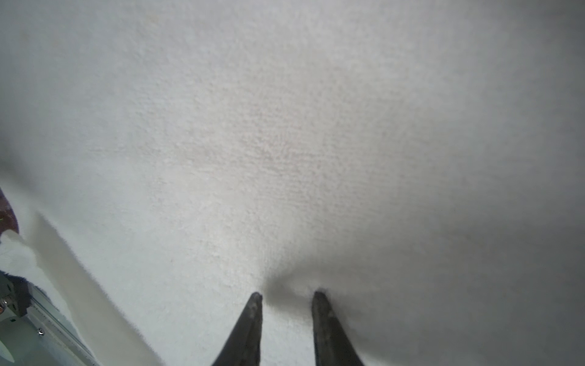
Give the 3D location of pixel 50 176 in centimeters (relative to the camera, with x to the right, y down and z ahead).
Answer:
(-16.2, -0.5, 14.2)

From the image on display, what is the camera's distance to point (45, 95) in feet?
0.385

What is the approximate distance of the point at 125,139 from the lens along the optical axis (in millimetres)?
105

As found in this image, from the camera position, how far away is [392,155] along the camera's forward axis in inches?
2.65

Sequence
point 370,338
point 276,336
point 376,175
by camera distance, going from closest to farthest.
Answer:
1. point 376,175
2. point 370,338
3. point 276,336

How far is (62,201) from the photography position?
0.147 meters

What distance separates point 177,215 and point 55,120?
0.094 m

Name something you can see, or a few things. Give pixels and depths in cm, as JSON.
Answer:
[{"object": "white towel", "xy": [285, 142], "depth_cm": 7.7}]

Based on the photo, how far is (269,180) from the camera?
85 millimetres

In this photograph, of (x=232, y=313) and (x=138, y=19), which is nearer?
(x=138, y=19)

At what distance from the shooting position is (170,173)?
101 mm

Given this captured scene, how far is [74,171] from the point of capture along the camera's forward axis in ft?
0.426

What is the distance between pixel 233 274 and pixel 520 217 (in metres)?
0.115

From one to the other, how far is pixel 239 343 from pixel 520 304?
93mm

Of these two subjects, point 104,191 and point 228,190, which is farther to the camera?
point 104,191

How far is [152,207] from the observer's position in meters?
0.114

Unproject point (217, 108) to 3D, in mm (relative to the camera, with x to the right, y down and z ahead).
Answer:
(-27, -28, 82)

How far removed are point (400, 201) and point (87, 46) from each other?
15.0 cm
